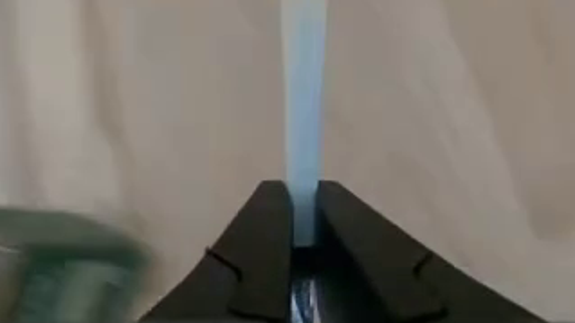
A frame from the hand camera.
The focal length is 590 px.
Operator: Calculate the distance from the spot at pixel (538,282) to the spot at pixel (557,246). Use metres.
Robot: The distance is about 0.013 metres.
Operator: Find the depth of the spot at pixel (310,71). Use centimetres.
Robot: Estimated at 9.9 centimetres.
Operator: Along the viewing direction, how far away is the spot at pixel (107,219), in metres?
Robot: 0.243 metres or so.
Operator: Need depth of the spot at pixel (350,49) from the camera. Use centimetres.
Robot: About 21.7 centimetres from the camera.
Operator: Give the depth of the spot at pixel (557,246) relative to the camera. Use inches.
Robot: 7.4 inches.
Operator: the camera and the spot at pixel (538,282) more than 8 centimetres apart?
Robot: yes
